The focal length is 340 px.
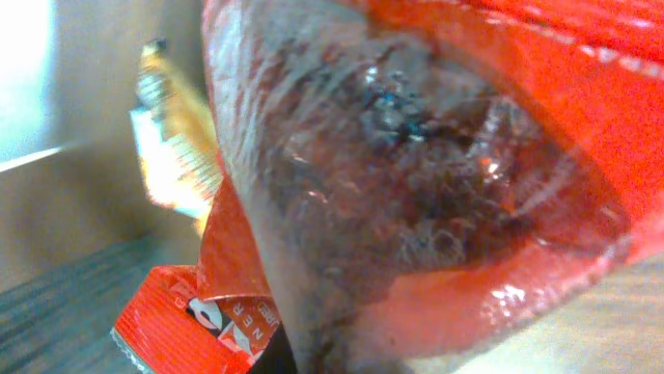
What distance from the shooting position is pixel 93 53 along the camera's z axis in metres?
0.446

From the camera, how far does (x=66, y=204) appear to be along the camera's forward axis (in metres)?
0.683

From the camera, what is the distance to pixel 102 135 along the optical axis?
60.3cm

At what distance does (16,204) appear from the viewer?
0.632 m

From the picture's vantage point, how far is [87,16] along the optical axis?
398 mm

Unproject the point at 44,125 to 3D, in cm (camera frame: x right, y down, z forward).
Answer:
(-52.8, -11.2, 61.8)

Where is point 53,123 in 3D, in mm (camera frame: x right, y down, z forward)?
(-520, -118, 629)

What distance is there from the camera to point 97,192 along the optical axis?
721 mm

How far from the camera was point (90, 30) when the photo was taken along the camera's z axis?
41.5cm

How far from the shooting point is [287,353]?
0.201ft

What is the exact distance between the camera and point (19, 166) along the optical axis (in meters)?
0.664

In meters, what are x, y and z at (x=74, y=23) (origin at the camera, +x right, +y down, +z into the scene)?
(-0.332, -0.212, 0.435)
